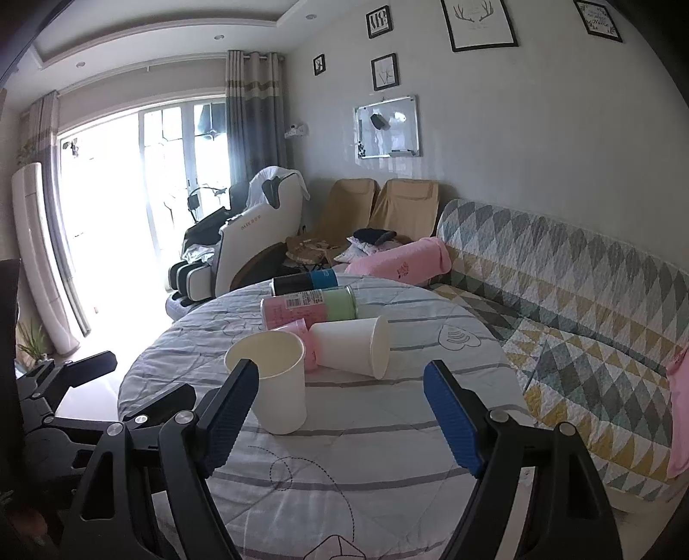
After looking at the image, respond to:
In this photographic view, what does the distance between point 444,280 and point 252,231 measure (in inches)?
49.51

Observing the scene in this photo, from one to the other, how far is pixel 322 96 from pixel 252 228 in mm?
1405

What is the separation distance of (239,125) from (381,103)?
4.713ft

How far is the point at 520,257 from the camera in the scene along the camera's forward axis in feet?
3.221

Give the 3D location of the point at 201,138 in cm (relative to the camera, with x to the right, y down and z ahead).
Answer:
(-142.2, -160.8, 212.6)

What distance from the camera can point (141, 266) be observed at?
6.885 ft

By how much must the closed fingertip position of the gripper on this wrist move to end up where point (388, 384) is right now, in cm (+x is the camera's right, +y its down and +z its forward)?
(5.3, 6.3, 15.1)

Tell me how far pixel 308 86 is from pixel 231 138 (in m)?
0.897

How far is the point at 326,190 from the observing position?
7.543 ft

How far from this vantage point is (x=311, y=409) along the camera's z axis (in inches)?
10.03

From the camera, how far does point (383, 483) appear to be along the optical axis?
174mm

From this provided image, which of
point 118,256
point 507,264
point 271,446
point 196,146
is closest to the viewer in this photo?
point 271,446

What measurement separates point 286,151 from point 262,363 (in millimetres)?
2859

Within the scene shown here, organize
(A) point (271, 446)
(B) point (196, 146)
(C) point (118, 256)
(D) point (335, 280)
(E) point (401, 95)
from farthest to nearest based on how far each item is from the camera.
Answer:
(B) point (196, 146), (C) point (118, 256), (E) point (401, 95), (D) point (335, 280), (A) point (271, 446)

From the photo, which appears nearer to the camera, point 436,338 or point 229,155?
point 436,338

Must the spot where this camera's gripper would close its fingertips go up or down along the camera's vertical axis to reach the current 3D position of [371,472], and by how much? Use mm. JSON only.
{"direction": "down", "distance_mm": 111}

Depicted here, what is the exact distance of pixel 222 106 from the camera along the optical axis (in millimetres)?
2118

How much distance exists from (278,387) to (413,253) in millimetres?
1063

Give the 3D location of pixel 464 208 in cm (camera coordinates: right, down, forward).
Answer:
(65.0, -44.9, 122.7)

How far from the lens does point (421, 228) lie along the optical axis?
1.473 meters

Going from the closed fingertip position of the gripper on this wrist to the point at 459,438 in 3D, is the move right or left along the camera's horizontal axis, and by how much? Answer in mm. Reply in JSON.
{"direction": "right", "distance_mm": 38}

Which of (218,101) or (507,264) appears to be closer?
(507,264)

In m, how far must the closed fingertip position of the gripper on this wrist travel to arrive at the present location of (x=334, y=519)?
0.133

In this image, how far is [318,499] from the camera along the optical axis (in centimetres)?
16.3

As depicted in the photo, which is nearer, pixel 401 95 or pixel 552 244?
pixel 552 244

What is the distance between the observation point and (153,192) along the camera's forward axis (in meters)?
1.979

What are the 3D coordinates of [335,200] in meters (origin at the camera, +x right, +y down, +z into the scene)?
(-0.036, -0.778, 2.092)
